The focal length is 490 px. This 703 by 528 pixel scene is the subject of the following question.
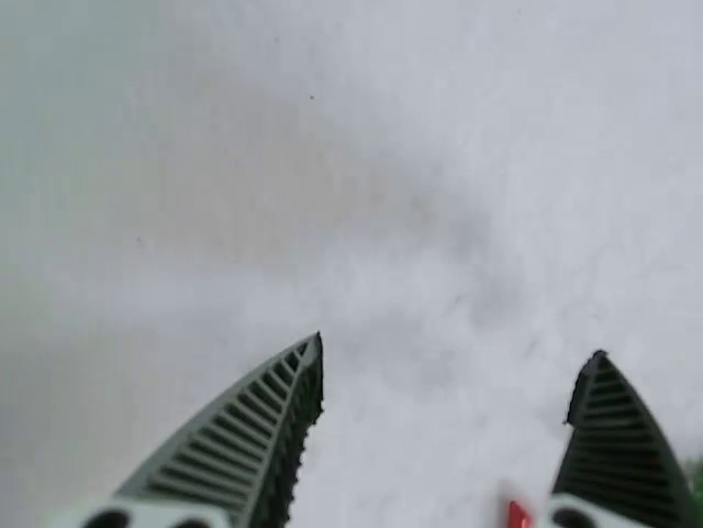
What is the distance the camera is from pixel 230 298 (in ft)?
0.46

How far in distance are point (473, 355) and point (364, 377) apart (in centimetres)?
3.3

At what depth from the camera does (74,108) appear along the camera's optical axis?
5.29 inches

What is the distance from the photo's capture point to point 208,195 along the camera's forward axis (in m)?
0.14

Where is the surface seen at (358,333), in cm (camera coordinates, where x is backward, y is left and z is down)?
(-14.5, -0.2, 2.0)

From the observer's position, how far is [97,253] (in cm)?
13.8

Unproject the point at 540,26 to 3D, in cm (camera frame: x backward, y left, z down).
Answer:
(-14.1, -5.3, -6.8)

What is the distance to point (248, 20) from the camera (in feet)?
0.44

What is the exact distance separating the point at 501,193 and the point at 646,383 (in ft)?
0.24

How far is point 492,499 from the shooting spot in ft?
0.50

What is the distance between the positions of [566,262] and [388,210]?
5.5 centimetres

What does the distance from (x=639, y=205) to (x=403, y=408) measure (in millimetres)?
92

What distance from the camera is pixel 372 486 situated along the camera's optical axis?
14.9 centimetres

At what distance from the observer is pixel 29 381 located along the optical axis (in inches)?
5.49

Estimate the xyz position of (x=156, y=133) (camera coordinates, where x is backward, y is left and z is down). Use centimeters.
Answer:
(-13.6, 5.3, -3.6)

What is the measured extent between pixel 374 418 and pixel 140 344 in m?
0.07

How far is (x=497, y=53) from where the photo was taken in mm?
141

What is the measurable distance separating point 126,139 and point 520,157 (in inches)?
4.34
